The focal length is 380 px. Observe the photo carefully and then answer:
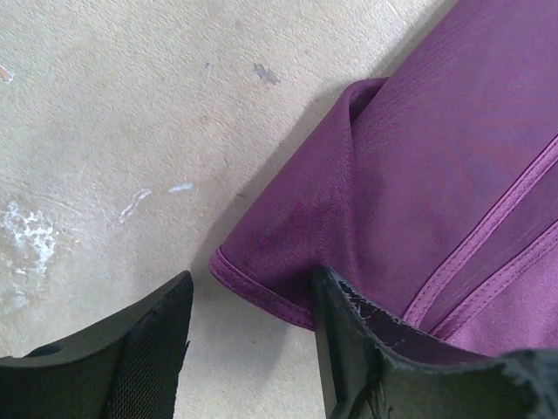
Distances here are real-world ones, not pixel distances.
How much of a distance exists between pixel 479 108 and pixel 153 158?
5.02 inches

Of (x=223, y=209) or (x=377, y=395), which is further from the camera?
(x=223, y=209)

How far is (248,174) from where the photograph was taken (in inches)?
5.75

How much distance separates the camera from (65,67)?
131 millimetres

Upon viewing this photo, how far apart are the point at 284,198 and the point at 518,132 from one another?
99 mm

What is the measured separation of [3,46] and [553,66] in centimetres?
20.3

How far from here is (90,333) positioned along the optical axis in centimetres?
8.5

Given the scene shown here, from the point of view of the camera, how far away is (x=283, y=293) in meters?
0.14

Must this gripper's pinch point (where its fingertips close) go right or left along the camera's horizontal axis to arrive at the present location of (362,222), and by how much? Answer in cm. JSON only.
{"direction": "right", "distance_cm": 4.2}

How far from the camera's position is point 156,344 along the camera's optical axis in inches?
3.92

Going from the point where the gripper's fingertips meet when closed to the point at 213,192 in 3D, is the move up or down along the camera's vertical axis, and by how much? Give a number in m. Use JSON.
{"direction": "up", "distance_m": 0.033}

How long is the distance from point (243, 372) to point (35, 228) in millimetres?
101

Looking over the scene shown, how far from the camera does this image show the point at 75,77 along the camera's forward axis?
13.2 centimetres

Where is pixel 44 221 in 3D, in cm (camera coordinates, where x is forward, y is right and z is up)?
(13.9, -8.8, -0.4)

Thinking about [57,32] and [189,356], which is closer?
[57,32]

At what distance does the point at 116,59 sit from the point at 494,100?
144mm

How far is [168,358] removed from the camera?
11.1cm

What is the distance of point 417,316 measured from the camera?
159 millimetres

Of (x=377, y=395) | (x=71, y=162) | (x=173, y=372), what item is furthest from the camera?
(x=71, y=162)

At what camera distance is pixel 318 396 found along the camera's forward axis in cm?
16.8

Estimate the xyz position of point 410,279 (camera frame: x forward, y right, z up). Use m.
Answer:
(0.156, 0.055, -0.029)

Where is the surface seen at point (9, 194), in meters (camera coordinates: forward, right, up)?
(0.135, -0.099, 0.006)

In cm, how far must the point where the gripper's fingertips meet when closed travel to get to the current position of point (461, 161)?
9.4

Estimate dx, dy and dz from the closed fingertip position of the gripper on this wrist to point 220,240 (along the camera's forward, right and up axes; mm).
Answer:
(1, -15, 14)

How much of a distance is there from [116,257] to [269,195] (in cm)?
6.5

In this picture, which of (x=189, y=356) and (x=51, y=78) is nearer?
(x=51, y=78)

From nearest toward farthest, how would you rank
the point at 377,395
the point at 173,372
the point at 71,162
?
1. the point at 377,395
2. the point at 173,372
3. the point at 71,162
